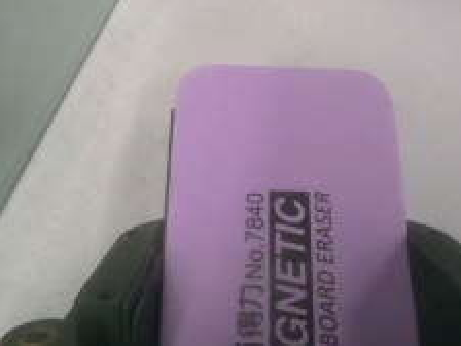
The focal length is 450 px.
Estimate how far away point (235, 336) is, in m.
0.076
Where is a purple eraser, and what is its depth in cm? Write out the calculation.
Location: (289, 344)
Edge pixels: (165, 269), (406, 269)
Apparent span = 406 - 165 = 241 px
Actual span ≈ 4.3 cm
Depth = focal length × actual span / apparent span = 450 × 4.3 / 241 = 8.0 cm
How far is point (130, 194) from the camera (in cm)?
12.4
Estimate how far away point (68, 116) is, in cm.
13.0
